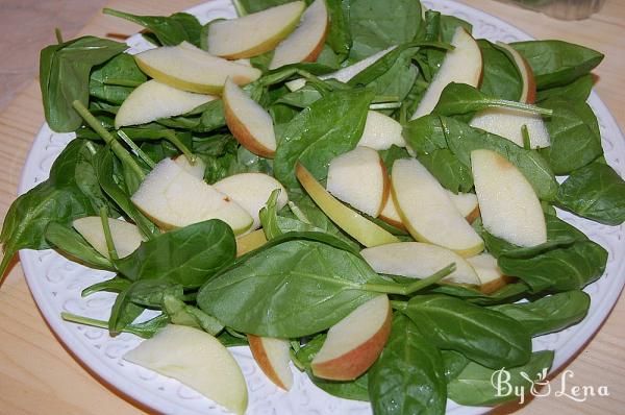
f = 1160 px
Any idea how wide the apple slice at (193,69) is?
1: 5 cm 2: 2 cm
2: 2 cm
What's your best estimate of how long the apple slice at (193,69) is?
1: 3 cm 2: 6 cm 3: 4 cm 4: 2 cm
2: 6 cm
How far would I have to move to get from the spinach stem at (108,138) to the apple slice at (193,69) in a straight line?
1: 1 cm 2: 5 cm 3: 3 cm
2: 5 cm
